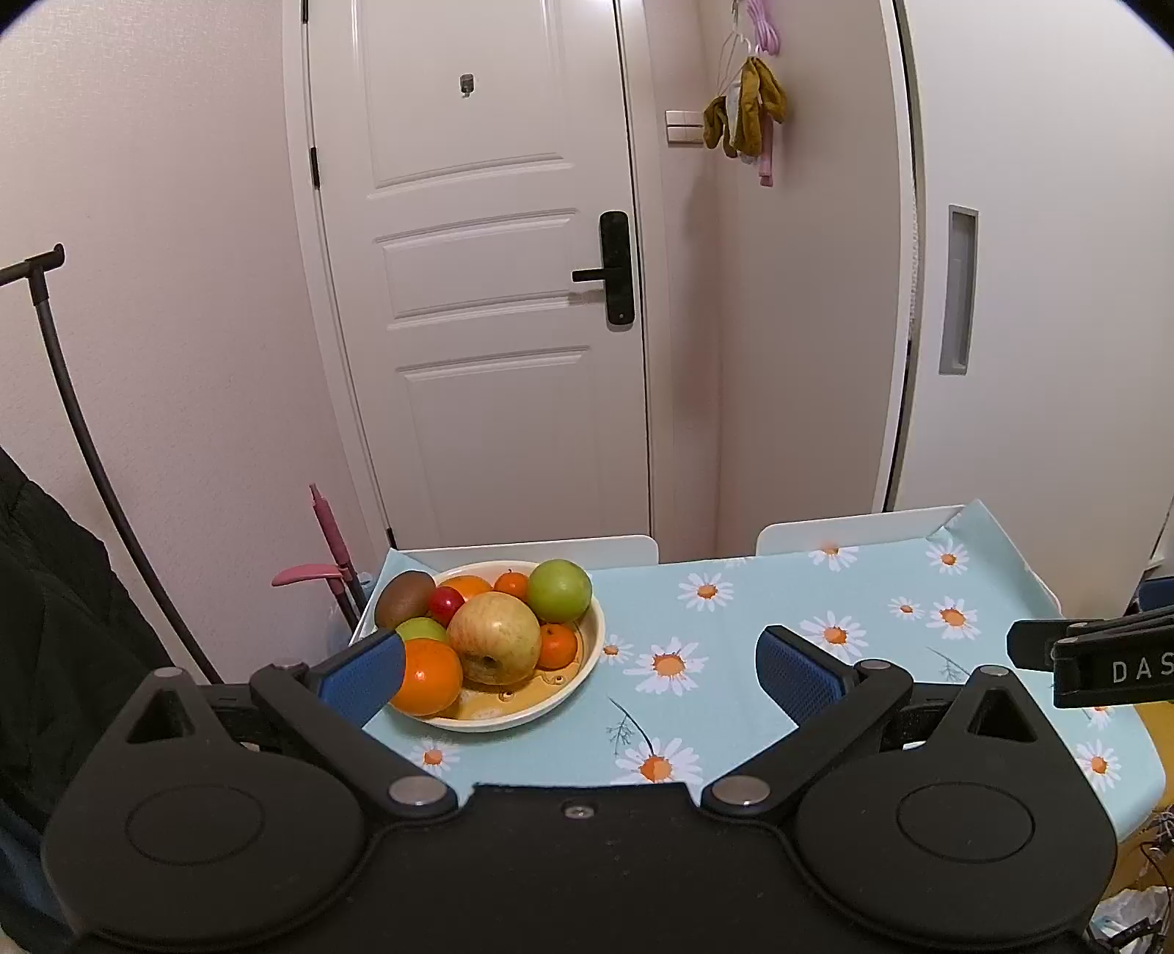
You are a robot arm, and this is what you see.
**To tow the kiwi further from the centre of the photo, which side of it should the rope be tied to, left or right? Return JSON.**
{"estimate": "left"}

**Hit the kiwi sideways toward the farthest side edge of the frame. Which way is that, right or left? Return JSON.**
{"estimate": "right"}

